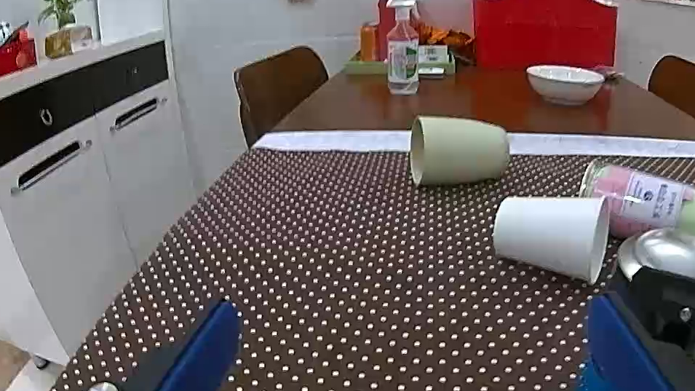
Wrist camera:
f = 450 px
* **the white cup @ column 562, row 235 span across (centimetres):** 5.9
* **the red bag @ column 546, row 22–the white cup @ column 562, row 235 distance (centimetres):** 99.1
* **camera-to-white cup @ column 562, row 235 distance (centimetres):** 33.3
